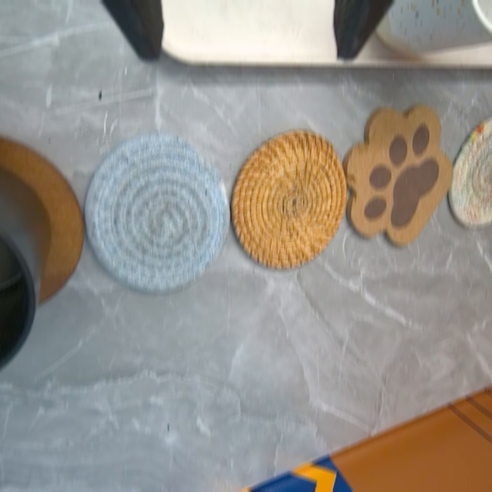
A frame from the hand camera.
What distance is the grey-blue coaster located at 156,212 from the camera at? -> 27.3 cm
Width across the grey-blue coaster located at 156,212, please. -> 10.5 cm
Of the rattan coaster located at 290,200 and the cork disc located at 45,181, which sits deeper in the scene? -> The rattan coaster
